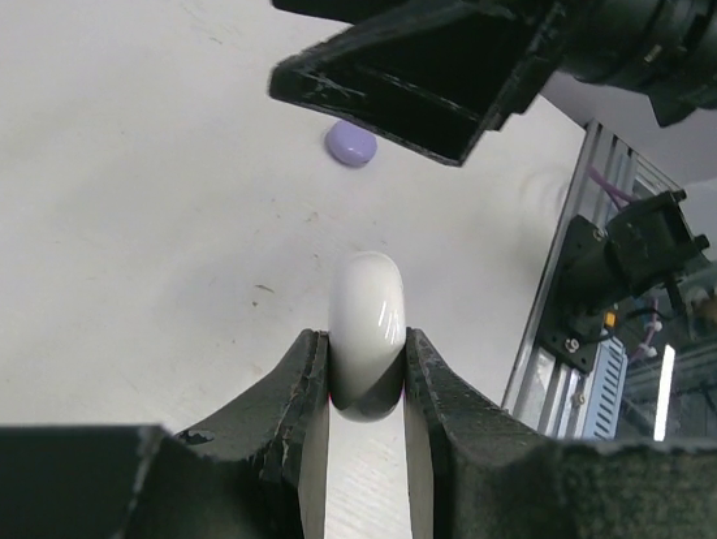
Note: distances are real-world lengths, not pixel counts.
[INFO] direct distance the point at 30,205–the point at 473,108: 329 millimetres
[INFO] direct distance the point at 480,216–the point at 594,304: 150 millimetres
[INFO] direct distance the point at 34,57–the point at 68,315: 226 millimetres
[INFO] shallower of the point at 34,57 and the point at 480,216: the point at 34,57
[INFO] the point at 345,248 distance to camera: 462 millimetres
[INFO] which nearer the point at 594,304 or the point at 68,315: the point at 68,315
